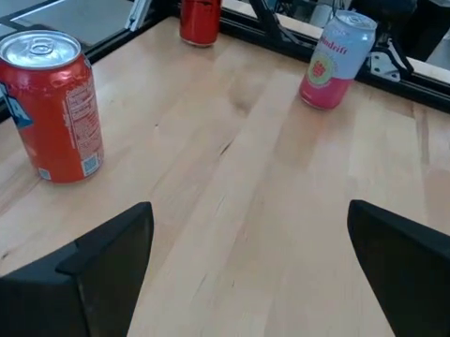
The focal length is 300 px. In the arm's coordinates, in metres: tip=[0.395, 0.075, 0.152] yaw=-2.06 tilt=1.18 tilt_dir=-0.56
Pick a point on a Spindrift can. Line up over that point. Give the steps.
Spindrift can: at (337, 59)
Spot straight below the gripper: below the image
Error right in the image ≈ 0.154 m
Error up in the image ≈ 0.310 m
Image right, in the arm's axes = (cos(yaw), sin(yaw)) = (cos(-2.06), sin(-2.06)) = (-0.470, -0.883)
Image up, in the arm's axes = (-sin(yaw), cos(yaw)) = (0.883, -0.470)
Move = error right · image right + error up · image up = 0.154 · (-0.470, -0.883) + 0.310 · (0.883, -0.470) = (0.201, -0.282) m
Target = tip + move = (0.395, 0.075) + (0.201, -0.282) = (0.596, -0.207) m
Length of the move = √(0.201² + (-0.282)²) = 0.346 m
Lined up before moving (within 0.02 m)? 0.346 ≥ 0.02, so no
